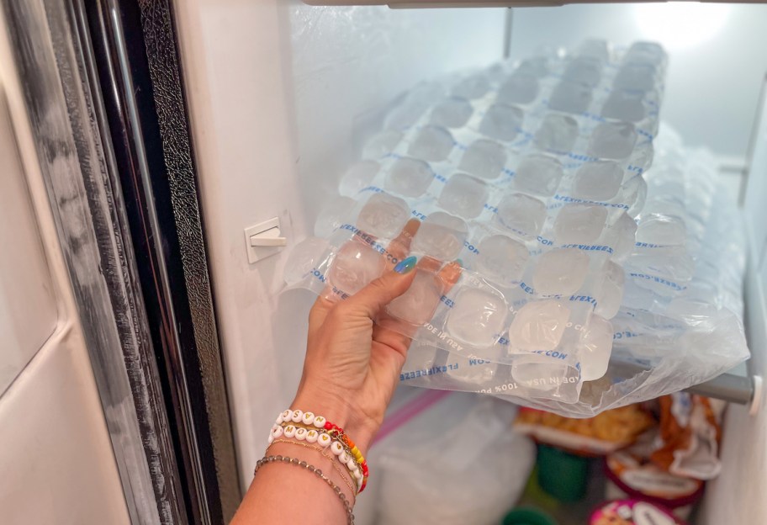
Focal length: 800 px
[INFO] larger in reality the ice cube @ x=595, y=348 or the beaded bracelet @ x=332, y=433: the beaded bracelet
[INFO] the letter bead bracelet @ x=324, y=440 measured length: 68 millimeters
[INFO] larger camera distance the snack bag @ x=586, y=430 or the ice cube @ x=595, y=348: the snack bag
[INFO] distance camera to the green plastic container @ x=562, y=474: 820 millimeters
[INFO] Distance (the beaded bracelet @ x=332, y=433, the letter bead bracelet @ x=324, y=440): 8 millimeters
